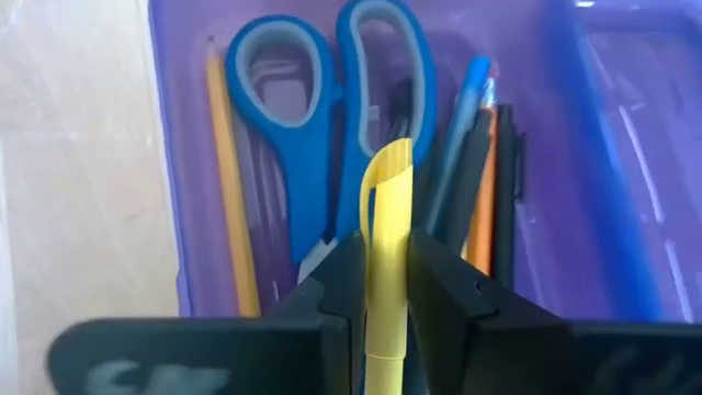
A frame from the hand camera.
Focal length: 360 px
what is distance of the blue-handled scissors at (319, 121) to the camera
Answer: 12.5 centimetres
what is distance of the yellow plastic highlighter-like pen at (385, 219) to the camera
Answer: 10.0 centimetres
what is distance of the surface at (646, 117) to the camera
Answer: 18.9 centimetres
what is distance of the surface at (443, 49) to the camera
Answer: 16.1 centimetres
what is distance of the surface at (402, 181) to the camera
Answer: 10.3 centimetres
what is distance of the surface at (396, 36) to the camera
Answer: 13.7 centimetres
